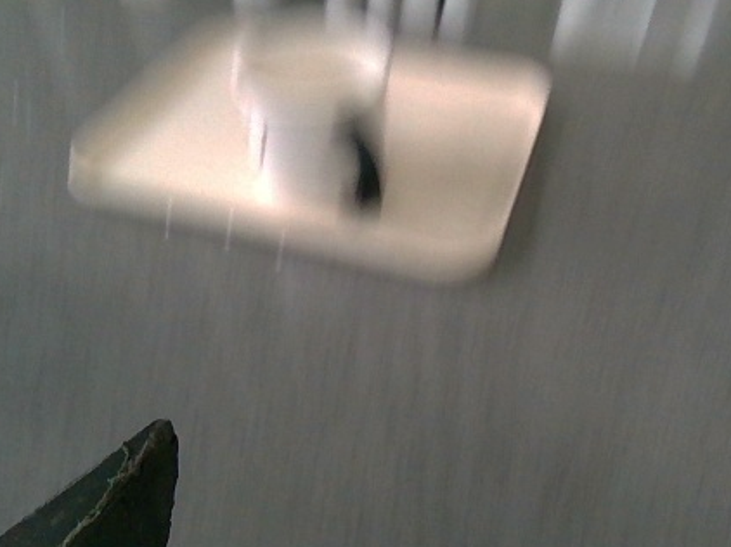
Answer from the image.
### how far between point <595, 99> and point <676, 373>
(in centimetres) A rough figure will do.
19

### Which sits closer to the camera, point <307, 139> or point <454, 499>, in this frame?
point <454, 499>

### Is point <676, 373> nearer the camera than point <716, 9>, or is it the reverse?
point <676, 373>

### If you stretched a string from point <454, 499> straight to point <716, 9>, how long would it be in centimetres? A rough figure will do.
38

